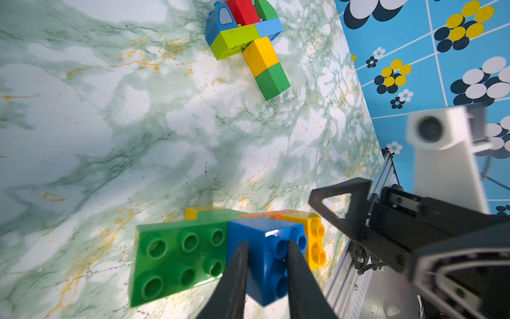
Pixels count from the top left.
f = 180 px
Viewed upside down, would the green square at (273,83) look higher in the photo than the blue brick at (266,233)?
no
For a time-of-flight sensor at the lens, would the blue brick at (266,233) or the green square return its echo earlier? Answer the blue brick at (266,233) or the green square.
the blue brick
A robot reported the green square as the less distant object compared with the blue brick at (266,233). Was that report accurate?
no
If pixel rows were numbered from the bottom of the photo upward, which of the blue brick at (266,233) or the green square would sit on a lower-numbered row?
the blue brick
